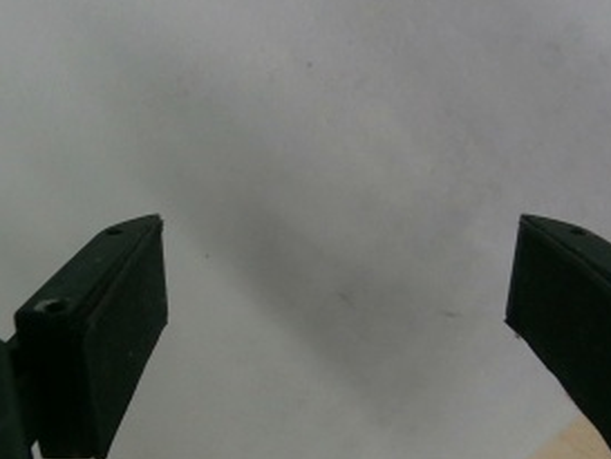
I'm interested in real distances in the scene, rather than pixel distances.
[request] Let me check the distance from pixel column 401, row 198 to pixel column 509, row 305. A rough figure will do.
[reply] 4 centimeters.
[request] How far is pixel column 101, row 283 from pixel column 215, row 157? A rough figure will do.
[reply] 6 centimeters.
[request] Of pixel column 215, row 157 and pixel column 101, row 283, which has the smaller depth?
[reply] Pixel column 101, row 283.
[request] what is distance of pixel column 236, row 341 to the camera
A rough figure will do.
[reply] 14 centimeters.
[request] Which is closer to where the photo was taken from, pixel column 509, row 305 or pixel column 229, row 30?
[reply] Pixel column 509, row 305.
[request] Please give distance of pixel column 236, row 341 from pixel column 466, row 189. A rough figure will do.
[reply] 7 centimeters.
[request] what depth is pixel column 466, row 189 at
A rough figure will do.
[reply] 13 centimeters.
